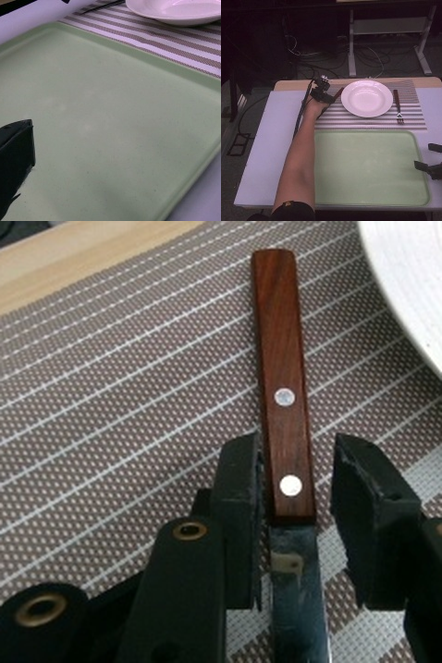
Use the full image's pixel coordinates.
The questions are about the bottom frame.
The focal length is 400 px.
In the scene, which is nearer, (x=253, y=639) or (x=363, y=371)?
(x=253, y=639)

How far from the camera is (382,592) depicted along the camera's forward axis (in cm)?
7.2

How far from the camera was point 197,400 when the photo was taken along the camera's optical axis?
0.129 metres

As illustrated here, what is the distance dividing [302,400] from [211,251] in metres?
0.091

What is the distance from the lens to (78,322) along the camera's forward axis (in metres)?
0.152

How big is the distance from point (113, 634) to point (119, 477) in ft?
0.210

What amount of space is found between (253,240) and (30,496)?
12.3 centimetres

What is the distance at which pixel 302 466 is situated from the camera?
3.76 inches

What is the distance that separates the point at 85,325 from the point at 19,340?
2.6cm

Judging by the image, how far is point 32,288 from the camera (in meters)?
0.177

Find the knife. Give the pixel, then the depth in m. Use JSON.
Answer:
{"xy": [284, 443], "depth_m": 0.098}

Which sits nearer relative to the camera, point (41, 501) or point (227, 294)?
point (41, 501)

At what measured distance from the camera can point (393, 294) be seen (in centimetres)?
9.8

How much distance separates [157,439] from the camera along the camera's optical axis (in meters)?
0.125

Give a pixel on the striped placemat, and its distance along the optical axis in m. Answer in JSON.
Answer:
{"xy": [55, 443], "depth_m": 0.127}

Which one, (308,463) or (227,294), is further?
(227,294)

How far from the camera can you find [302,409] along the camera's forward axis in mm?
101

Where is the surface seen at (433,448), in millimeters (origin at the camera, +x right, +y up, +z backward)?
(67, -2, -119)

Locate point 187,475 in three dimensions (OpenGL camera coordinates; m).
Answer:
(-0.010, -0.010, -0.120)
